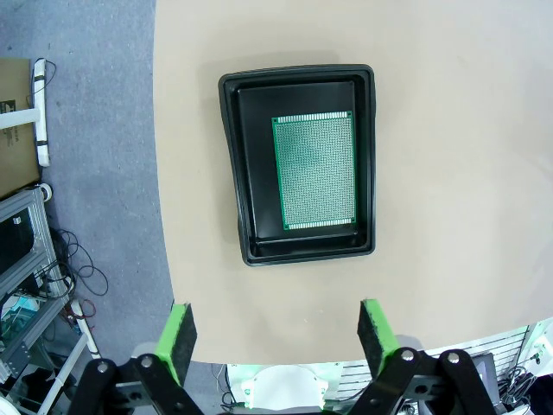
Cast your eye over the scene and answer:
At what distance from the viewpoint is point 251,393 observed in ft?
1.846

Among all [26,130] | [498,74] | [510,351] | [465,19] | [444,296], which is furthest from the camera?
[26,130]

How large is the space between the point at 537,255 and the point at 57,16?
1720 millimetres

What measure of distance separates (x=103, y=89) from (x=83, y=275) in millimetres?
912

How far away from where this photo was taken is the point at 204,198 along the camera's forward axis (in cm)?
32.3

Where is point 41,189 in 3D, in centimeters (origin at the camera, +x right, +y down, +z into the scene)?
(-103.1, -9.8, 109.1)

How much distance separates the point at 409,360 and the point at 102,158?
1334 millimetres

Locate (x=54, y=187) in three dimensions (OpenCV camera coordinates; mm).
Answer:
(-1021, -115, 1182)

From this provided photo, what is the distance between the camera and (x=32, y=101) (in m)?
1.004

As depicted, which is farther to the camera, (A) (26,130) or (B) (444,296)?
(A) (26,130)

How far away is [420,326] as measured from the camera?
15.65 inches

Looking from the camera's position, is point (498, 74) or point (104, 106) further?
point (104, 106)

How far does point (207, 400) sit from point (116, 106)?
177.4 centimetres

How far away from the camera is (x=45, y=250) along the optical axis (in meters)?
1.122

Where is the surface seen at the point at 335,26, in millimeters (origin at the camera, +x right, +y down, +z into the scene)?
(58, -181, 263)

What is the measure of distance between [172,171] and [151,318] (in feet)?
4.528

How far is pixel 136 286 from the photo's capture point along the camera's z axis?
4.506 ft

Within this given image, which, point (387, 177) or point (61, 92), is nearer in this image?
point (387, 177)

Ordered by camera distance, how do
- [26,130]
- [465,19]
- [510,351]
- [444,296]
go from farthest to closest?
1. [26,130]
2. [510,351]
3. [444,296]
4. [465,19]

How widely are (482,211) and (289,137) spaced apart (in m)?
0.261

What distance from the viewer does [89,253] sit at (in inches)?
51.53

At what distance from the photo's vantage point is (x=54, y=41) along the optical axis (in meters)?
0.944

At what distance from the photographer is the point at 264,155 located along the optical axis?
0.306 metres
